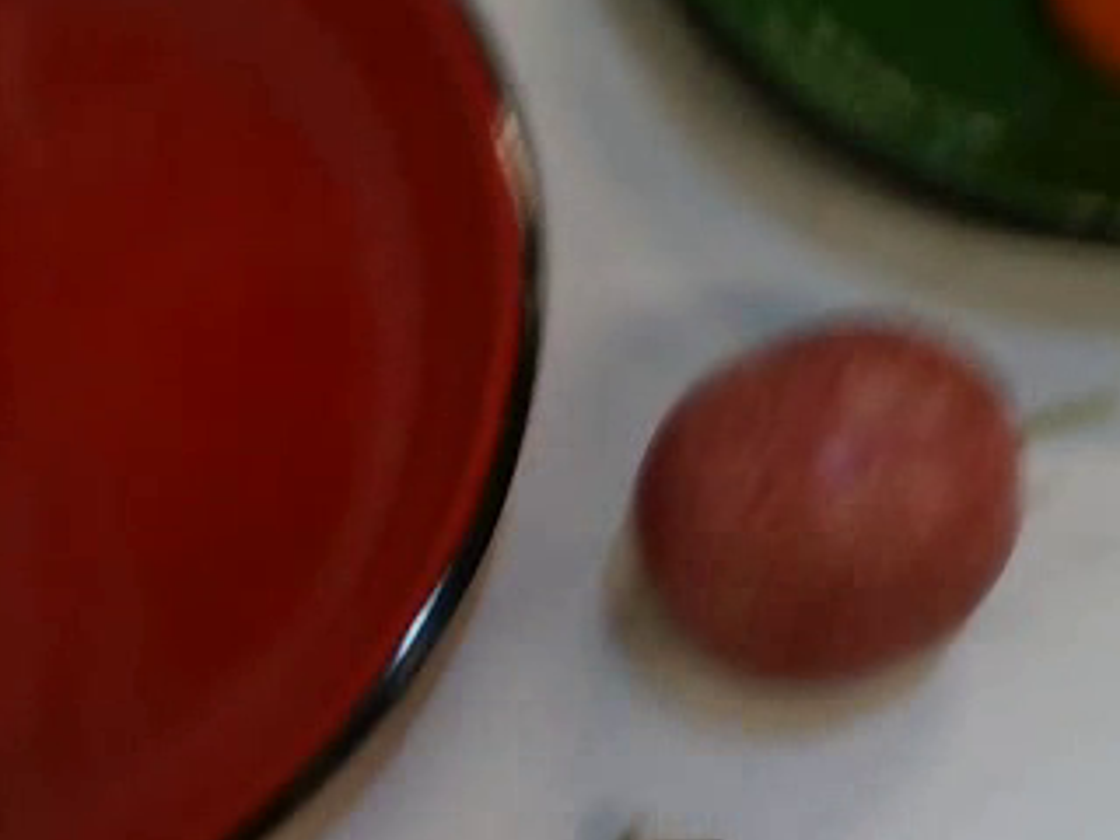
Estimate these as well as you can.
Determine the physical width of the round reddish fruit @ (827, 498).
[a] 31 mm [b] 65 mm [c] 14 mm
b
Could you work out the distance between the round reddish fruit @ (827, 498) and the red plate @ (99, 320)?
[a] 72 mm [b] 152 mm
b
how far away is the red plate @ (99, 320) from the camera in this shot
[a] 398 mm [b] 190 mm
a
